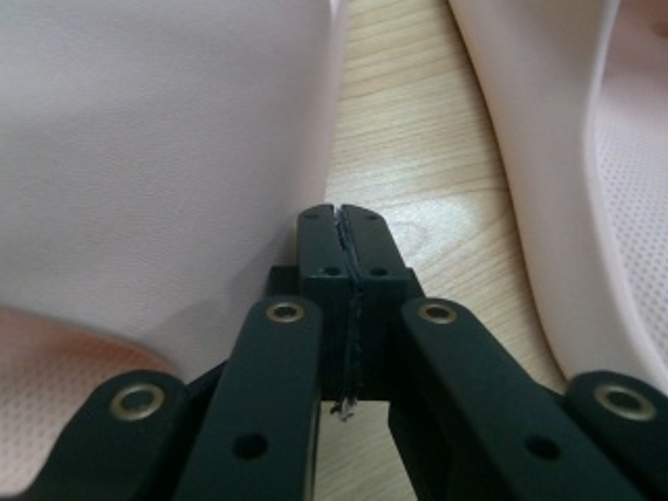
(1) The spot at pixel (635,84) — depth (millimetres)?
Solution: Roughly 176 mm
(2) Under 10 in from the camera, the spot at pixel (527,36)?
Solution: Yes
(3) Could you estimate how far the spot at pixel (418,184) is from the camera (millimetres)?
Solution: Roughly 154 mm
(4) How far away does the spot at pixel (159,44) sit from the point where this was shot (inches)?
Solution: Roughly 6.0 in
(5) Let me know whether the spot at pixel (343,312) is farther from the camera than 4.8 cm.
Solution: Yes
